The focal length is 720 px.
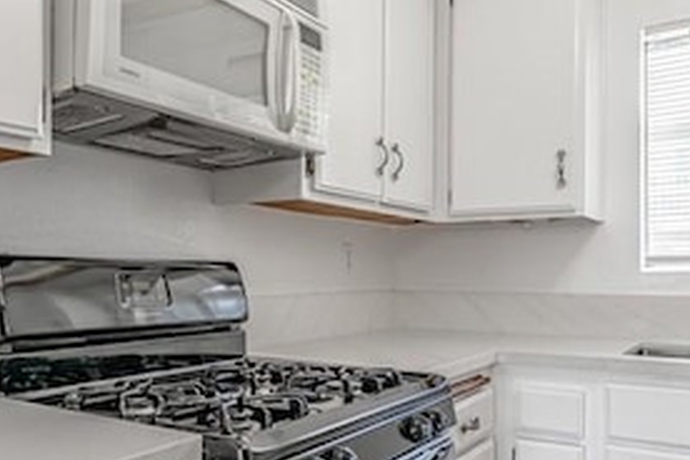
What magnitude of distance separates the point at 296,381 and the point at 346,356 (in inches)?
20.4

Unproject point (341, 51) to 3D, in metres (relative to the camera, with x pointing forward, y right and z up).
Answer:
(2.16, -0.02, 0.50)

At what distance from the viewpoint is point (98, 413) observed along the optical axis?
1174 millimetres

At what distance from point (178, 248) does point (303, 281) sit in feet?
2.14

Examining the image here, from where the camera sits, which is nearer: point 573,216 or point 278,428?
point 278,428

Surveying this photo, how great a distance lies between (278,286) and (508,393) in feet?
2.59

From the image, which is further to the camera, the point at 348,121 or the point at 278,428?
the point at 348,121

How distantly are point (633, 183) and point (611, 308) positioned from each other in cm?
45

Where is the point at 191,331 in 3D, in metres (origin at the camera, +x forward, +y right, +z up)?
(1.77, -0.39, -0.26)

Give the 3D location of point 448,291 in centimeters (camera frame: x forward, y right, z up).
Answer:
(299, 41, -26)

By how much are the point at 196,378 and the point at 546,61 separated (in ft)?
5.48

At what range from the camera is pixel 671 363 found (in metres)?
1.97

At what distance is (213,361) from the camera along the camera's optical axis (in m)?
1.81

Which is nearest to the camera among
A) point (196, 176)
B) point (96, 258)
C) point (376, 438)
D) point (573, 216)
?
point (376, 438)

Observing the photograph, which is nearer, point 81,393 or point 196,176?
point 81,393

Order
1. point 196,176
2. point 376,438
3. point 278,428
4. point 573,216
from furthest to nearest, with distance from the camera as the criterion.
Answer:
point 573,216, point 196,176, point 376,438, point 278,428

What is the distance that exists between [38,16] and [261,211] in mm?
1176

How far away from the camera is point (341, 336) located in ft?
8.77

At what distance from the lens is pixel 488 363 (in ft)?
7.04

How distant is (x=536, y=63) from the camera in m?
2.60

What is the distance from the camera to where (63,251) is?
5.20 ft

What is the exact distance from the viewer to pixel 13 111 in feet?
3.75

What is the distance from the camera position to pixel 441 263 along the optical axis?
120 inches
